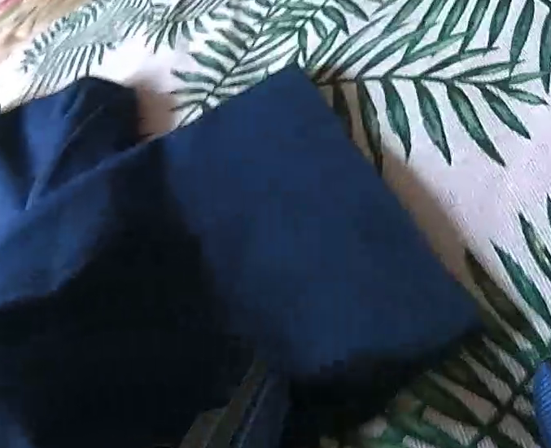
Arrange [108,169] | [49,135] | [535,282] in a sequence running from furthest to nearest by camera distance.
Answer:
[49,135] → [108,169] → [535,282]

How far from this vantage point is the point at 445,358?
118mm

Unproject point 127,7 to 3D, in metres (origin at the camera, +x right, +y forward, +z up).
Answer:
(-0.126, 0.359, 0.166)

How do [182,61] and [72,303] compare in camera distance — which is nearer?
[72,303]

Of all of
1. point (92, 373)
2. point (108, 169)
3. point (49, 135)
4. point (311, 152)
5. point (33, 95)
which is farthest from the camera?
point (33, 95)

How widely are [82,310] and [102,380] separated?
24mm

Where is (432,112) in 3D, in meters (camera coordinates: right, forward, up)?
(0.051, 0.159, 0.038)

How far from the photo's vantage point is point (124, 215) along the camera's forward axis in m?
0.17

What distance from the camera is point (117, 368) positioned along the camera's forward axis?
0.449 ft

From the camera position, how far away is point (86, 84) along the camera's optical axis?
10.14 inches

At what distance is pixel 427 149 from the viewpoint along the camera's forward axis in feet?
0.50

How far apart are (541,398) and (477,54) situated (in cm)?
12.1

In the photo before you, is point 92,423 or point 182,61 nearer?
point 92,423

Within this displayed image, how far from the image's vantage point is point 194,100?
0.23 meters

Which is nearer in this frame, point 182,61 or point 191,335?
point 191,335

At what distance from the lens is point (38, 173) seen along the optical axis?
229 millimetres

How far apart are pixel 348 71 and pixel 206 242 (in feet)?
0.29

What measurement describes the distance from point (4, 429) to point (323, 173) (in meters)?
0.13

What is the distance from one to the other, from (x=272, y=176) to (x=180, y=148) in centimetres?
4.5

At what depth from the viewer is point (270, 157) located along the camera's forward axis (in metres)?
0.16

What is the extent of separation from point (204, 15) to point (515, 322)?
252 millimetres

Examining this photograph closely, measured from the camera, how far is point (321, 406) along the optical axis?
124mm

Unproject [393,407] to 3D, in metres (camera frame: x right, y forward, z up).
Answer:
(0.029, 0.120, -0.047)
